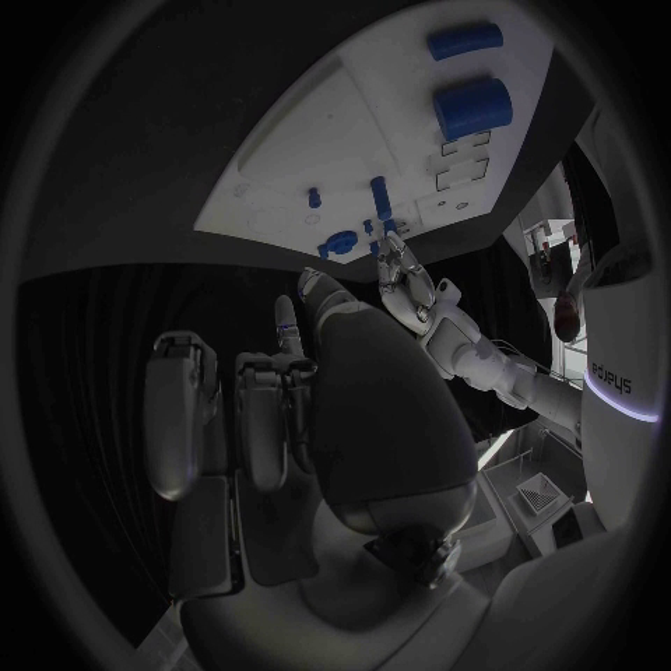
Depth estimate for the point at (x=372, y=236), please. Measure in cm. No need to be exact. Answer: The camera is 36 centimeters from the point at (x=372, y=236).
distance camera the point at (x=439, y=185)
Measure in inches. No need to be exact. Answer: Maybe 7 inches.
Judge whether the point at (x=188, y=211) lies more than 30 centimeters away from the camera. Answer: No
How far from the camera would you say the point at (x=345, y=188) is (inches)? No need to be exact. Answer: 7 inches.
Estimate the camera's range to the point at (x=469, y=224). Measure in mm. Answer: That's 357 millimeters.
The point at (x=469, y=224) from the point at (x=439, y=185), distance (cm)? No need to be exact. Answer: Somewhere around 28 centimeters.
